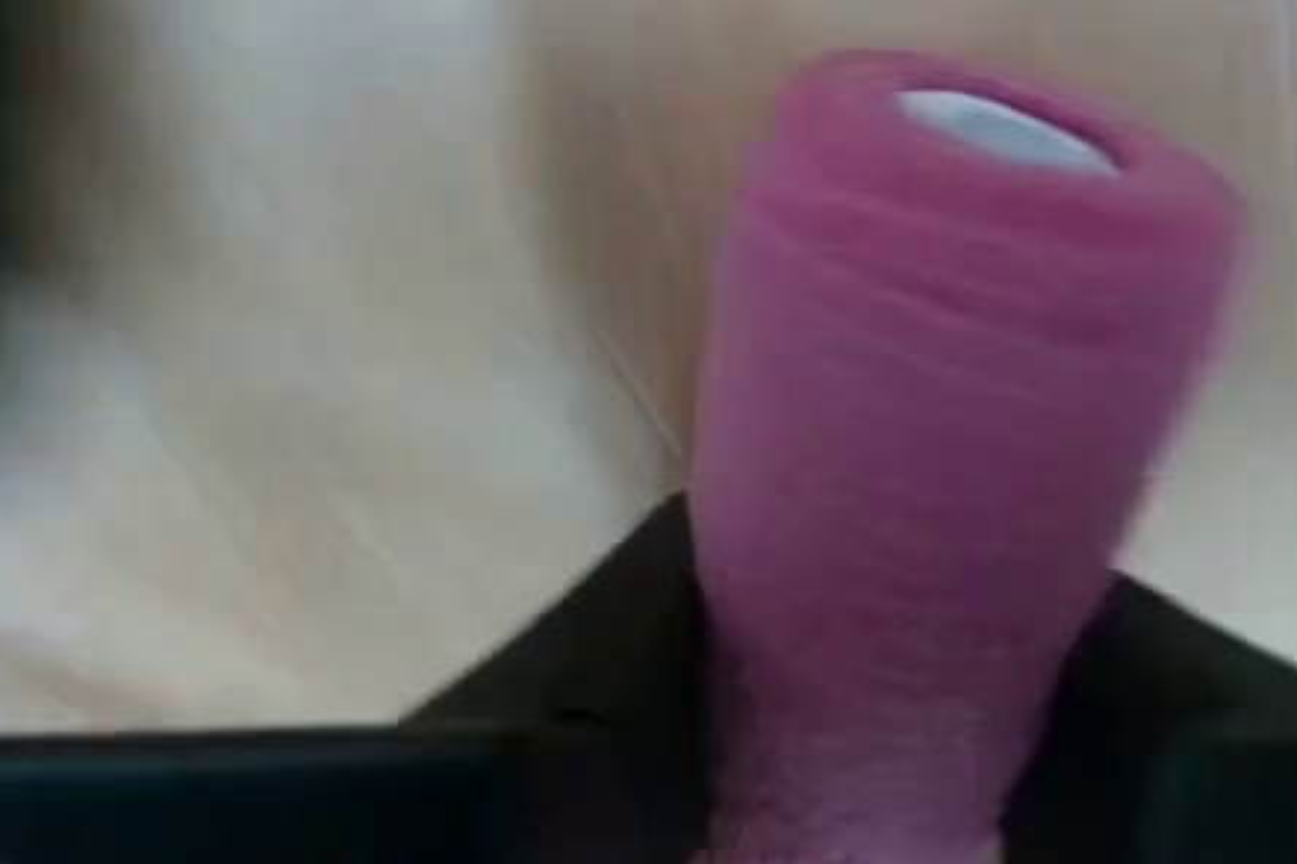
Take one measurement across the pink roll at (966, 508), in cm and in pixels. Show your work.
True size ≈ 3.6 cm
Edges: (703, 418), (1110, 558)
Size in the image = √((1110 − 703)² + (558 − 418)²) = 430 px
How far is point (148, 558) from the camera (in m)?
0.12
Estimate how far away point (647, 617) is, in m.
0.07
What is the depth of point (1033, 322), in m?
0.07
